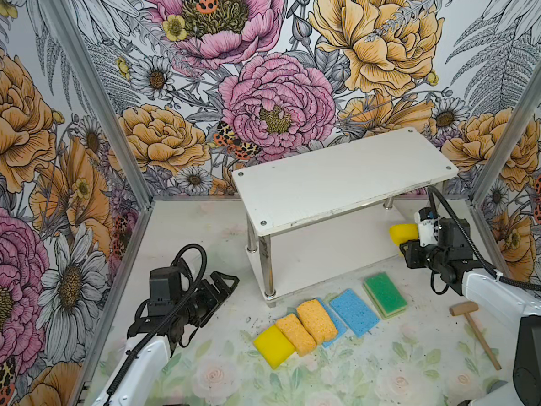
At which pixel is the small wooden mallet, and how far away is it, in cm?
(460, 308), 95.3 cm
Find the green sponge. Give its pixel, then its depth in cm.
(390, 303), 93.6 cm
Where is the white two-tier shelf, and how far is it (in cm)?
(313, 219), 72.6 cm
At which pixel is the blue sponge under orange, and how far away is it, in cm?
(340, 324), 92.2 cm
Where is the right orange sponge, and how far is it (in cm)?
(316, 321), 89.6 cm
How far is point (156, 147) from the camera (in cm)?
112.7
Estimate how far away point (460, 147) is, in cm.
113.5
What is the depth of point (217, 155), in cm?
115.5
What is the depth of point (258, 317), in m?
0.947
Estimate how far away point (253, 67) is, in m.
0.938
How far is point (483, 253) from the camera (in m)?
1.108
